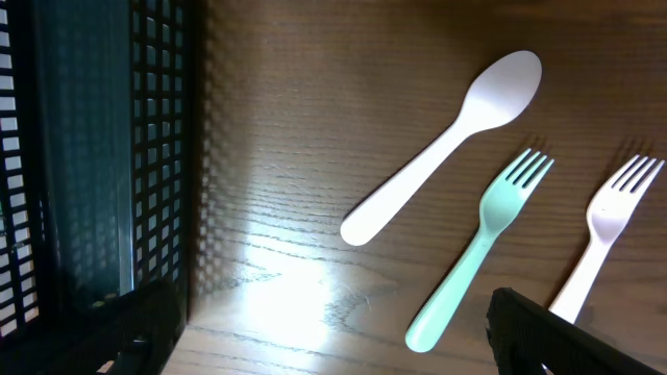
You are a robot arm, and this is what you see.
If this photo were printed across a two-page spread, which page would the white plastic fork at <619, 194> be on, left or right?
right
In normalised coordinates running from -1 at the left edge to +1 at the right edge, is the green fork at <513, 186>'s horizontal coordinate positive or negative?
positive
If this photo were mirrored horizontally, would the white plastic fork at <619, 194> appear to the right or left of the green fork at <513, 186>?
left
